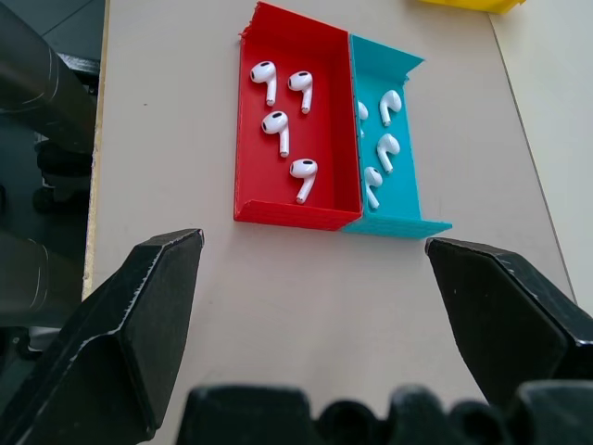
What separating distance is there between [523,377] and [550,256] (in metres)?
0.34

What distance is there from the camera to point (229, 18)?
0.28 metres

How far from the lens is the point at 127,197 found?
209 millimetres

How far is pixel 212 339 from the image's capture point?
202mm

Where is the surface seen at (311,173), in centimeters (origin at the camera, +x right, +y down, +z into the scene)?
(1.4, -3.2, 24.8)

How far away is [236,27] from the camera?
11.07 inches

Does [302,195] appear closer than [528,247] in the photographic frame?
Yes

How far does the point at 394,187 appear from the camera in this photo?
0.941ft

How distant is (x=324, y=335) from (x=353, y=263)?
0.175 ft

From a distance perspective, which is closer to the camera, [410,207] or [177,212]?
[177,212]

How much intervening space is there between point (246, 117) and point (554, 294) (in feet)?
0.73

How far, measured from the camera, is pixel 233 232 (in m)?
0.23

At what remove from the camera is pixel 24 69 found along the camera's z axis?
373 mm

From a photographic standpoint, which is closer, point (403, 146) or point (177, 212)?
point (177, 212)

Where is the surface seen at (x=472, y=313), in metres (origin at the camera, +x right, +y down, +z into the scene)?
(0.042, 0.021, 0.082)

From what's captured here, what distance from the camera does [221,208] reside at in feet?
0.75

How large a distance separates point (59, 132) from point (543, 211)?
0.58 meters
